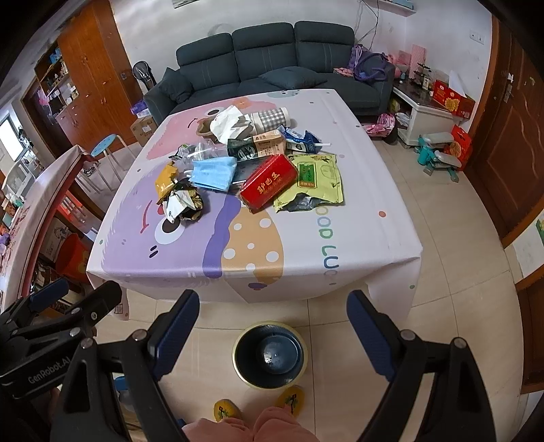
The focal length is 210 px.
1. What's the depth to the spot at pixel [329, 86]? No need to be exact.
In camera coordinates, the spot at pixel [329, 86] has a depth of 125 centimeters.
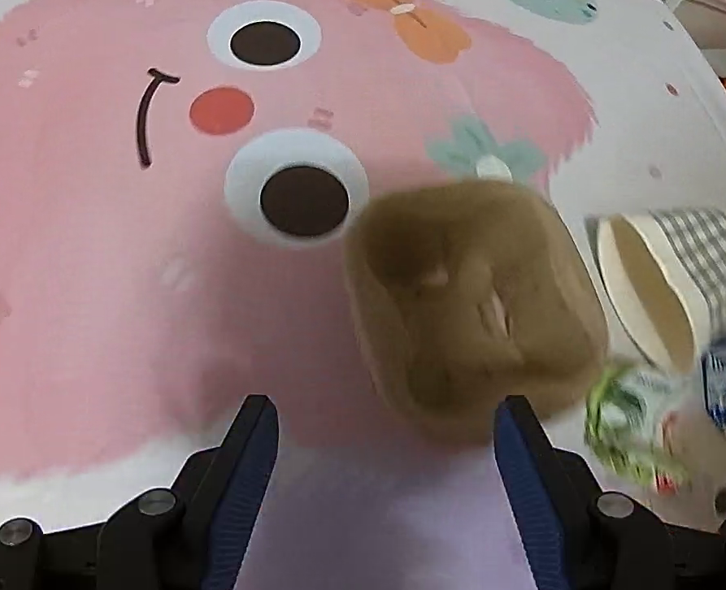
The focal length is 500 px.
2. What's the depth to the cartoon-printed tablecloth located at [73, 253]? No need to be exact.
In camera coordinates, the cartoon-printed tablecloth located at [73, 253] has a depth of 20 centimeters.
